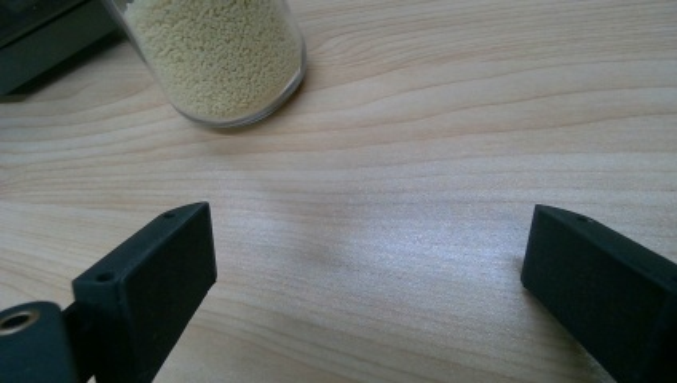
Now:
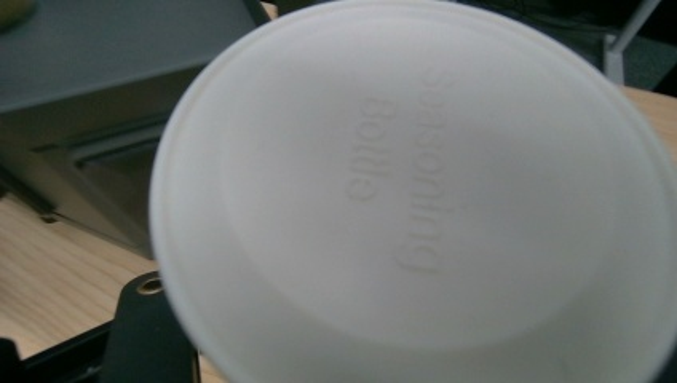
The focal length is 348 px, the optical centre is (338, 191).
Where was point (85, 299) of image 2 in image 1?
out of view
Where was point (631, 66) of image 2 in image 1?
out of view
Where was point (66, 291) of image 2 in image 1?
out of view
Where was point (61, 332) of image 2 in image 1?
out of view
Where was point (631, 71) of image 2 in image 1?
out of view
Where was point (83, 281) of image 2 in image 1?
out of view
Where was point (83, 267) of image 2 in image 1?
out of view
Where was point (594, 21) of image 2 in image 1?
out of view
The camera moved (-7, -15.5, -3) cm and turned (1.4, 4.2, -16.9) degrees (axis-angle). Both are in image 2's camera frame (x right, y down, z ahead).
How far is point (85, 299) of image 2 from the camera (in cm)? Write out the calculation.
Same point in image 1: out of view, so can't triangulate
Estimated depth ≈ 22.2 cm
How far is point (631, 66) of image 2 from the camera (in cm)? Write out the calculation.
Same point in image 1: out of view, so can't triangulate
Estimated depth ≈ 144.1 cm
